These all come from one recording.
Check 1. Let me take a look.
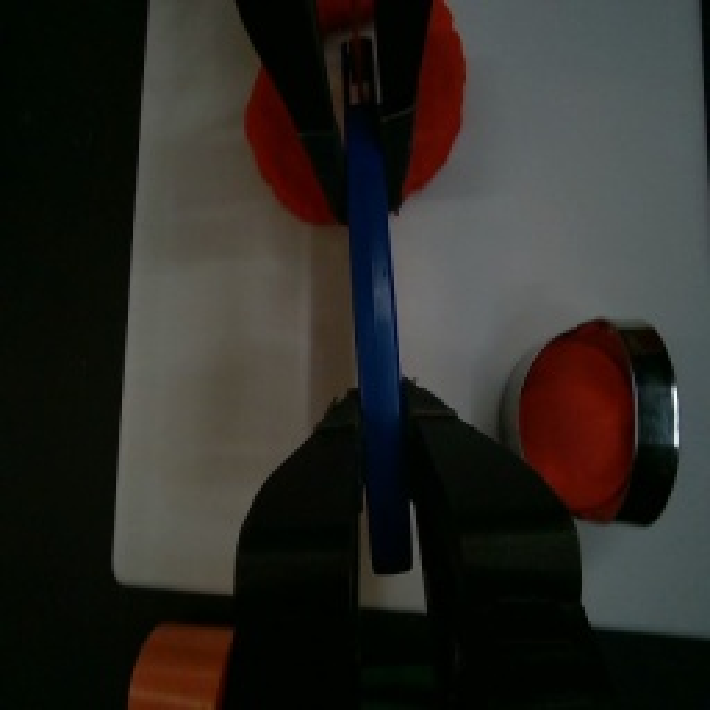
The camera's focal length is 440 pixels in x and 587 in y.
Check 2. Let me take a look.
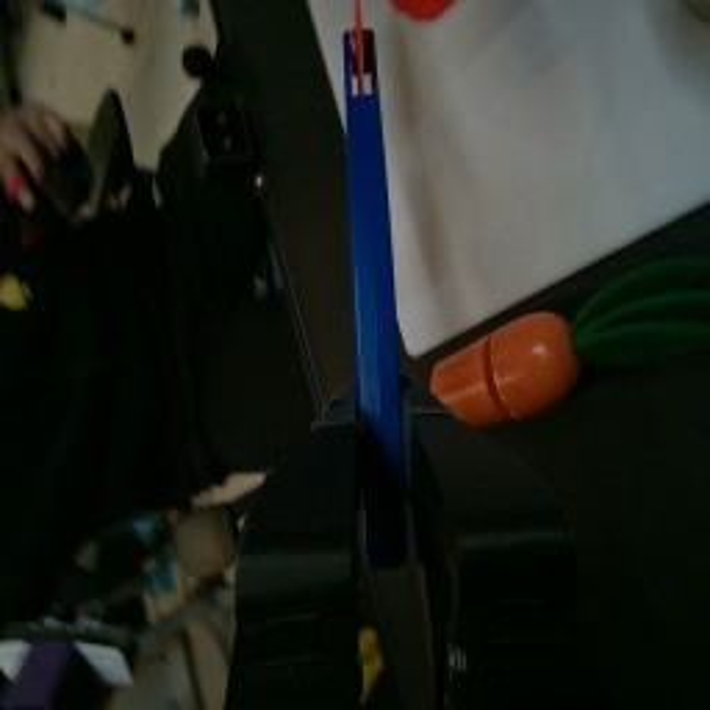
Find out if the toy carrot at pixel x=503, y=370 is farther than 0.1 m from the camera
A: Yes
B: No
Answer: A
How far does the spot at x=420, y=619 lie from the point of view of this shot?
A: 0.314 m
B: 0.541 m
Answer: A
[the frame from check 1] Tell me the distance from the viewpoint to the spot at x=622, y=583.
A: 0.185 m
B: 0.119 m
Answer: A
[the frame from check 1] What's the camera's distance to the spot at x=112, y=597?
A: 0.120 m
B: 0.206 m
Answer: B
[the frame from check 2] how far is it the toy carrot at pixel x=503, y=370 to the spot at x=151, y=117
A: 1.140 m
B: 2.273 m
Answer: B
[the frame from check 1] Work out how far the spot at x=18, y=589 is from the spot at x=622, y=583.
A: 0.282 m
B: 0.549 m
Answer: A
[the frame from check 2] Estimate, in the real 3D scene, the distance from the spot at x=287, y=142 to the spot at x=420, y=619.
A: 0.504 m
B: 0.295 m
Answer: B
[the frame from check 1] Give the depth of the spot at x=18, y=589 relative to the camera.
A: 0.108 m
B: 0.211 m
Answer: B
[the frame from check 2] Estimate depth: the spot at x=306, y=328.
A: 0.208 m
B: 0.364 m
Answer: B
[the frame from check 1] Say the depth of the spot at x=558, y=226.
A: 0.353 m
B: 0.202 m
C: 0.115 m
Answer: B
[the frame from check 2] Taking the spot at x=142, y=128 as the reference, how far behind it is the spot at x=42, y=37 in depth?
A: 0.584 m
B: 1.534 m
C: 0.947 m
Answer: C
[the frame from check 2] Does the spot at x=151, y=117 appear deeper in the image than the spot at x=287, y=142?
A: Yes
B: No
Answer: A
